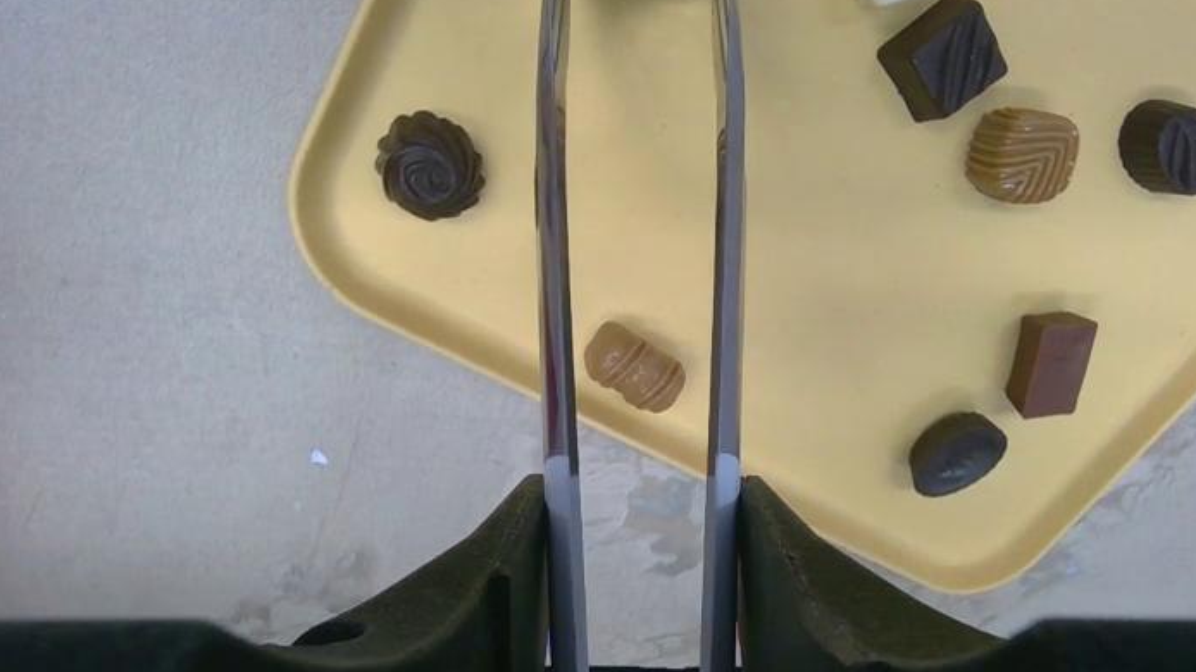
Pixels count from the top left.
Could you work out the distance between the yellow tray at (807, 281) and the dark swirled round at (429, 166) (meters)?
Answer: 0.123 m.
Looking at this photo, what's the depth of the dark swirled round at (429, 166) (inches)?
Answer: 7.8 in.
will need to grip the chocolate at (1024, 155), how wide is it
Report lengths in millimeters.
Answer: 31 mm.
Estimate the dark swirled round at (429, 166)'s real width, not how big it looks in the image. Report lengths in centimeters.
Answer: 2.9 cm.
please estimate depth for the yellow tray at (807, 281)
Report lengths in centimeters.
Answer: 24.8 cm.
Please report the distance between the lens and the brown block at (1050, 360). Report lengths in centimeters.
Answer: 25.8 cm.
